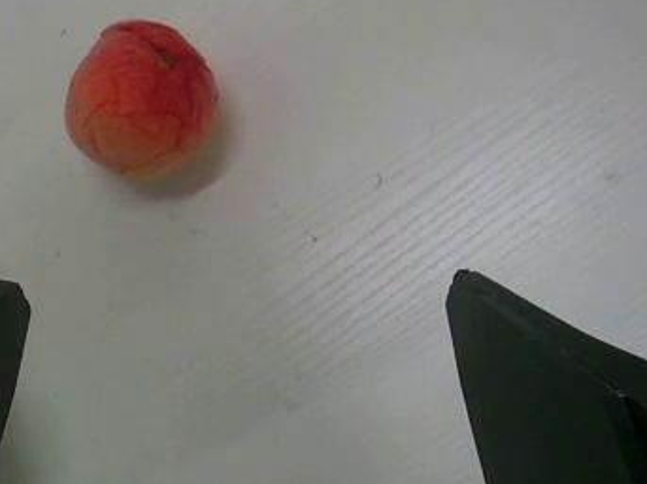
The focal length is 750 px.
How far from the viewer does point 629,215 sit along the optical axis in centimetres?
29.8

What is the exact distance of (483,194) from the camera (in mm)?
311

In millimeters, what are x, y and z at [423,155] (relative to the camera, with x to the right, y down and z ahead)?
(42, -37, 319)

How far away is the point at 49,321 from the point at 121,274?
42 mm

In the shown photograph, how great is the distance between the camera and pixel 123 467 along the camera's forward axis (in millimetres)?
319

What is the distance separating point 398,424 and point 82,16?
25.4 cm

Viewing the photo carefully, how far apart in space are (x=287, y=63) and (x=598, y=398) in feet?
0.908

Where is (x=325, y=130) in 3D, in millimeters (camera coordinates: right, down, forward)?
(0, -50, 330)

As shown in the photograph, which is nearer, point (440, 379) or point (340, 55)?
point (440, 379)

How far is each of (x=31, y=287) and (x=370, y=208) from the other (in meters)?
0.165

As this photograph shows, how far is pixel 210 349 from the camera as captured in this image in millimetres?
321

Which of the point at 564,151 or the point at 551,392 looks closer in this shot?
the point at 551,392

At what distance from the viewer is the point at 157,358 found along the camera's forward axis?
32.5cm

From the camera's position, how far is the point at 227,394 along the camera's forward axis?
0.316m

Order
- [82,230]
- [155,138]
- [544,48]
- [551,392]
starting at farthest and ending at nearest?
[82,230], [544,48], [155,138], [551,392]

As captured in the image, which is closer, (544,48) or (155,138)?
(155,138)

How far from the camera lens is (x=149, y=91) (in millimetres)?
289

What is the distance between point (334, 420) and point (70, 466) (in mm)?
120

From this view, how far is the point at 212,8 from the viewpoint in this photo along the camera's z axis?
13.94 inches

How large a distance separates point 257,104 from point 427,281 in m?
0.112

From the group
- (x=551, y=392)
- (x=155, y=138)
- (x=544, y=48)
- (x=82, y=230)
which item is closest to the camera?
(x=551, y=392)

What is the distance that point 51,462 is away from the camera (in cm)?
32.6

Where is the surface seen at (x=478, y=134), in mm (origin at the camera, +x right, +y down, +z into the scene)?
(64, -45, 316)
